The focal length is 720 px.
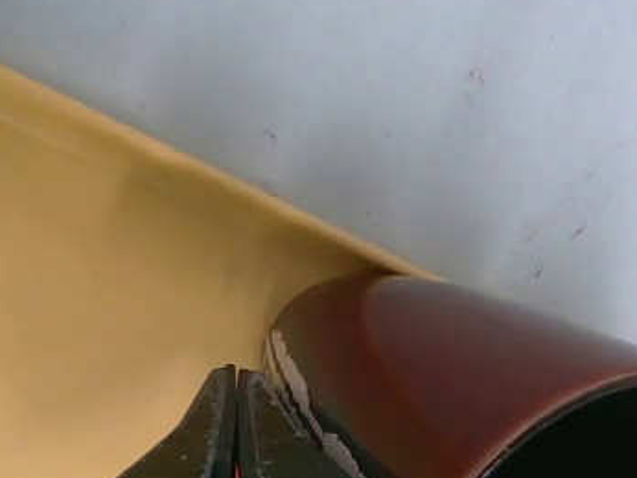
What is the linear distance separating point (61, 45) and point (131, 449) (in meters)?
0.090

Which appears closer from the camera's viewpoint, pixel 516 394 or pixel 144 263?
pixel 516 394

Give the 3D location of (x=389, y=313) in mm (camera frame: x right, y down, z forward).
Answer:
(13, 14, 138)

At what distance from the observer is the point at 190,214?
0.155 metres

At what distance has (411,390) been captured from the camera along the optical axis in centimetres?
11.0

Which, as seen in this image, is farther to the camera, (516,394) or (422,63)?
(422,63)

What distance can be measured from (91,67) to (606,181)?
0.144m

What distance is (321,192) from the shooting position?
6.72 inches

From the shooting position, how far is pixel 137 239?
151 millimetres

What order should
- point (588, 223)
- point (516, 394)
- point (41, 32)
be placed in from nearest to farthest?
point (516, 394) < point (41, 32) < point (588, 223)

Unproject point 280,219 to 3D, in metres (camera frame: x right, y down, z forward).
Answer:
(-0.009, -0.004, 0.163)

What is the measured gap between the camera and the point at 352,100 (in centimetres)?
16.9

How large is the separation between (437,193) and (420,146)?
0.013 m

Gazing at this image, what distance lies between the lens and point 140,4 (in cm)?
14.3

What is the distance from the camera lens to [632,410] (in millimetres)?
130

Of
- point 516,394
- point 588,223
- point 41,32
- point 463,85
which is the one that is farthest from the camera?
point 588,223

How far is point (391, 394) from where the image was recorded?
11.2 centimetres

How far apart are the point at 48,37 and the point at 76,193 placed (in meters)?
0.030

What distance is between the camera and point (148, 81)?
0.147m

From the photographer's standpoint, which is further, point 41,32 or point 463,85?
point 463,85

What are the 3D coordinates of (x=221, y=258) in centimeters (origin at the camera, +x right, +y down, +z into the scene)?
(-2.2, 0.4, 16.1)

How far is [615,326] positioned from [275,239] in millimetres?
121

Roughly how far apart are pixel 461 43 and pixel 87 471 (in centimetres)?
13.3
